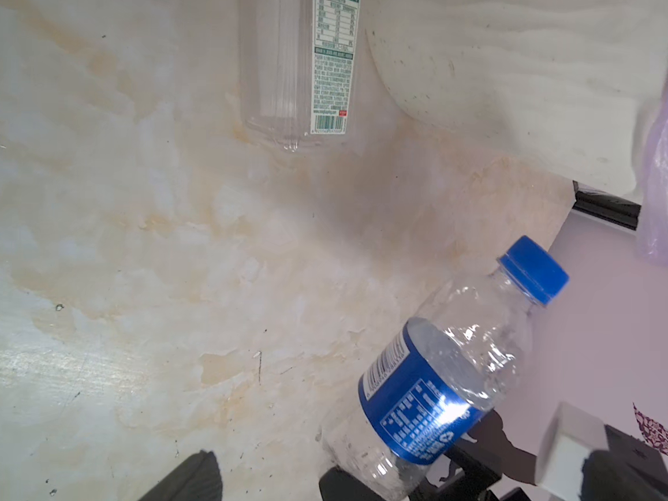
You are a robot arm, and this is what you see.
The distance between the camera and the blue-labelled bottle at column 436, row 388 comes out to 16 centimeters.
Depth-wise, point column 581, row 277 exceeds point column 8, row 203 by 51 centimeters.
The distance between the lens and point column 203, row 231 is 27 centimeters.
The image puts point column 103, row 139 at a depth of 22 centimeters.
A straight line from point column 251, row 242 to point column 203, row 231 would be 4 centimeters long.
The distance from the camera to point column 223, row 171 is 27 centimeters.
